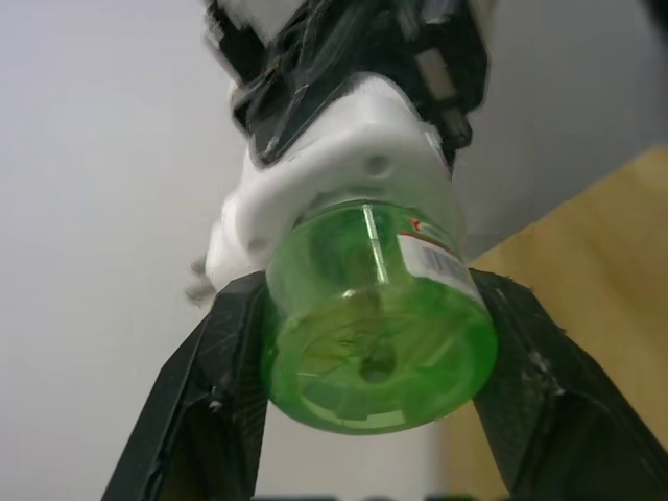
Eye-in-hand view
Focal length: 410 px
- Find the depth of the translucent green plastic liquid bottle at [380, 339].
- Around 0.071 metres
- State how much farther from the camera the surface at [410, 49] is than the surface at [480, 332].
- Around 0.038 metres
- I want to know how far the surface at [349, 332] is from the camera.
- Around 0.070 metres
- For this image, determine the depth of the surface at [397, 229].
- Around 0.074 metres
